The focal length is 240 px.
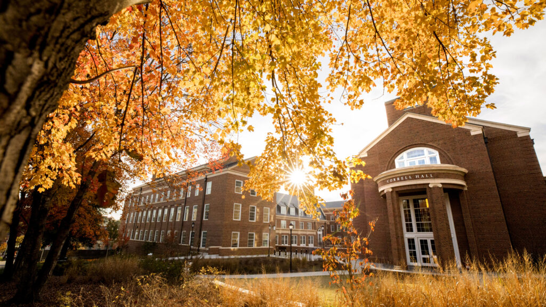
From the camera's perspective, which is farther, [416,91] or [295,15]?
[416,91]

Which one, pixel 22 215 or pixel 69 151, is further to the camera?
pixel 22 215

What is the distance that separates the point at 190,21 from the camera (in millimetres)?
4688

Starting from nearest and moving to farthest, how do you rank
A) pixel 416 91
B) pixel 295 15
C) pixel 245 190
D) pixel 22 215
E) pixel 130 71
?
pixel 295 15, pixel 416 91, pixel 130 71, pixel 245 190, pixel 22 215

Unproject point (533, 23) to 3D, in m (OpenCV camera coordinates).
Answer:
(3.90, -1.94, 3.56)

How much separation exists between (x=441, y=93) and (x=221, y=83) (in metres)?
4.19

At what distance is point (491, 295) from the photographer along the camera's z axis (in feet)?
15.7

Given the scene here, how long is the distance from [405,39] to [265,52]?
119 inches

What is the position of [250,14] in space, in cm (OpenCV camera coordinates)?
(-39, -238, 407)

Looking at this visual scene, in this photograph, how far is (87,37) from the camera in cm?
120

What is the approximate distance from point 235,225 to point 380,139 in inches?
748

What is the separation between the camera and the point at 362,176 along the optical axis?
5.17 metres

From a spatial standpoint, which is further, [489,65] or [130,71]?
[130,71]

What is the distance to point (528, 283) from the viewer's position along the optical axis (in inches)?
185

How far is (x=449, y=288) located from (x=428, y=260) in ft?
46.4

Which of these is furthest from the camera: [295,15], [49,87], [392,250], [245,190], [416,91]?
[392,250]

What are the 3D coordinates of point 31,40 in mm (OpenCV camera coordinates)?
(-878, -410, 864)

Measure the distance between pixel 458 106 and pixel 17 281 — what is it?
16.8 m

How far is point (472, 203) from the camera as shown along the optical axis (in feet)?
53.6

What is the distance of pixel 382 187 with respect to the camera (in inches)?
712

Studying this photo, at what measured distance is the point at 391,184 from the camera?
17.2 m

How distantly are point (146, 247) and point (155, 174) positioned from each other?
30.3m

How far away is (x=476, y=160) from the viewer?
56.0 feet
